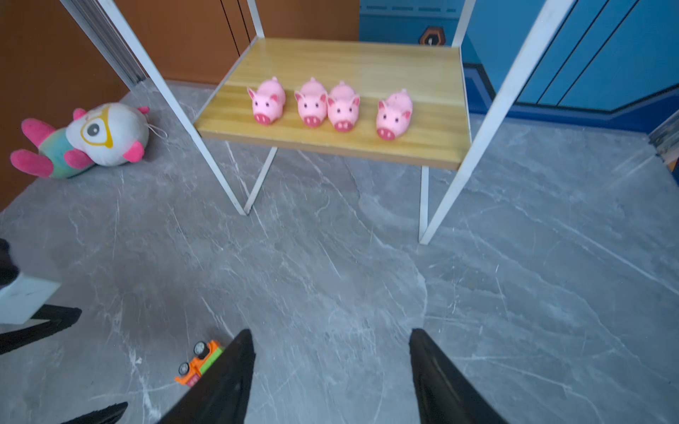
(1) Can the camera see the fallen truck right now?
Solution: Yes
